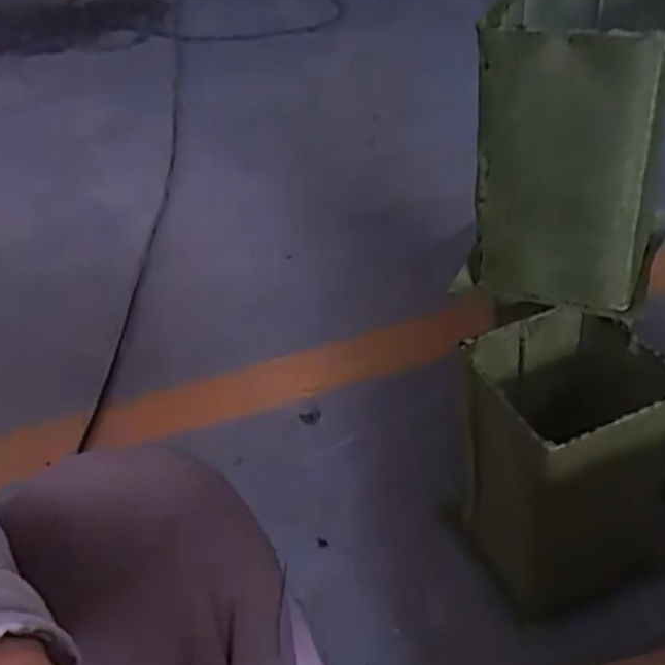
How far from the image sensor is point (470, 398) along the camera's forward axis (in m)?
0.761

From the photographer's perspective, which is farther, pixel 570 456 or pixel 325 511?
pixel 325 511

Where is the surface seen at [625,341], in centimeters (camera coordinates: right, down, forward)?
(25.8, 0.8, 71.5)

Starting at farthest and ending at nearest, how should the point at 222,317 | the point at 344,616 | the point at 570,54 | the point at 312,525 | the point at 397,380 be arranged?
1. the point at 222,317
2. the point at 397,380
3. the point at 312,525
4. the point at 344,616
5. the point at 570,54

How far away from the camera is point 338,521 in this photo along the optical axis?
899 mm

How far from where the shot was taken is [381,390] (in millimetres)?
1029

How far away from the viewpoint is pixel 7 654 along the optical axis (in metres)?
0.226

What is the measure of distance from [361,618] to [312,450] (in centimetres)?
22.2

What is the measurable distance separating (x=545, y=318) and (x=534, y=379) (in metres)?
0.100

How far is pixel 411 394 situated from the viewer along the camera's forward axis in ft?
3.242

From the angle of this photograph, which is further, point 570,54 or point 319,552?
point 319,552

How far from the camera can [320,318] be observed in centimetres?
159.5

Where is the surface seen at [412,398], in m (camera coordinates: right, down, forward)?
(0.096, 0.080, 0.980)

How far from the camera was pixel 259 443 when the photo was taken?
990 mm

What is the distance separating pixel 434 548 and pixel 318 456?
0.195 m

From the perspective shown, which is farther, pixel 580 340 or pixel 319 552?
pixel 319 552

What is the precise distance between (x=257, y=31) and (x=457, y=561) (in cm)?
183.0

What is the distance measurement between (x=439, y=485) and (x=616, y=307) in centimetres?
27.4

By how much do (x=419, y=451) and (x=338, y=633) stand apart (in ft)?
0.716

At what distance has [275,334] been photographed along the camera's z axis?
162.3 centimetres

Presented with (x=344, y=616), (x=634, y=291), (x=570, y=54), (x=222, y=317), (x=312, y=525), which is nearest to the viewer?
(x=570, y=54)

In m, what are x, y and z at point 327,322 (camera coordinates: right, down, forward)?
(-0.009, -0.019, 1.601)

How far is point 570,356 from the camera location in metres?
0.793
